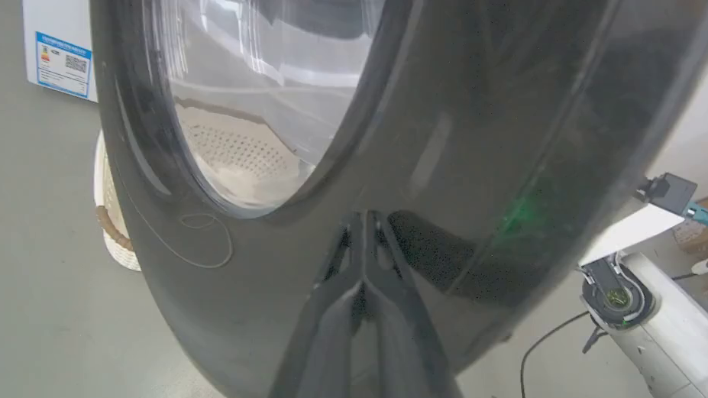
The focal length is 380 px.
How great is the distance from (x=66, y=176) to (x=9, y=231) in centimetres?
10.4

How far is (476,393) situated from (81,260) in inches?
29.93

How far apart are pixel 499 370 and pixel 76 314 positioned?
816 millimetres

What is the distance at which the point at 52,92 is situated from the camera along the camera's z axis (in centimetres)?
58.6

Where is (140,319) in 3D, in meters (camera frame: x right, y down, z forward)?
(-0.305, 0.173, 0.539)

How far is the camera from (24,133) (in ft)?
1.780

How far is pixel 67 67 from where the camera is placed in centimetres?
56.3

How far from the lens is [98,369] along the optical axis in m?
0.488

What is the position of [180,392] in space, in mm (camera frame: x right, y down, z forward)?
(-245, 274, 529)

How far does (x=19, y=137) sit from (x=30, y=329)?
0.899 ft

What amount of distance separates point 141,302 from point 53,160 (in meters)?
0.247

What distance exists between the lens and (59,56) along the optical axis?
1.790 ft

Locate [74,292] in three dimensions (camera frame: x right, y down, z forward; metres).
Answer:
(-0.377, 0.126, 0.506)

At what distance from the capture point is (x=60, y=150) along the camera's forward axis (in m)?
0.564

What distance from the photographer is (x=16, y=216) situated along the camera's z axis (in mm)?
500

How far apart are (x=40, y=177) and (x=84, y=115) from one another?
0.408ft

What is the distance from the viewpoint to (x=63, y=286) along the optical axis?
50.1cm

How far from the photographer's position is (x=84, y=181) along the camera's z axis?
1.864ft
